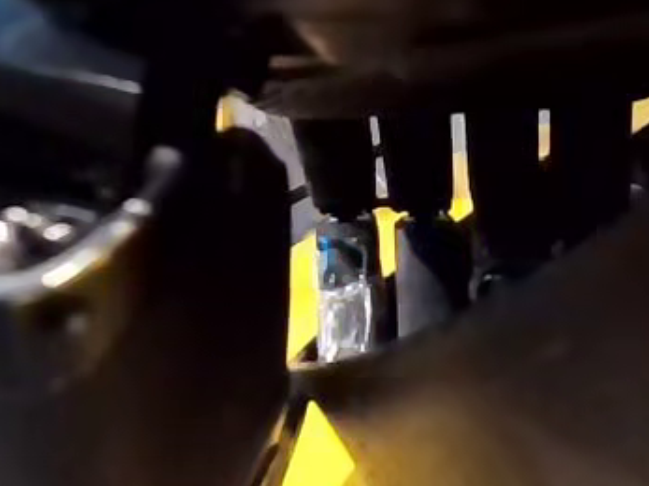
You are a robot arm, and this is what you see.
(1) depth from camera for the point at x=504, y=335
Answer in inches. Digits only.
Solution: 2.7
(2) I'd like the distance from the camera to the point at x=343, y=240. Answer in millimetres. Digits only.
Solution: 118
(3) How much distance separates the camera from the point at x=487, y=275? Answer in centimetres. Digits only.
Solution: 9.9
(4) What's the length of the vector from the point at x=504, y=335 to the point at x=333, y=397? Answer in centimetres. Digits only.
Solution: 2.9
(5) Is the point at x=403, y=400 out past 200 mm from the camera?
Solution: No
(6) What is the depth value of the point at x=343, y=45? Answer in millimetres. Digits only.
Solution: 61
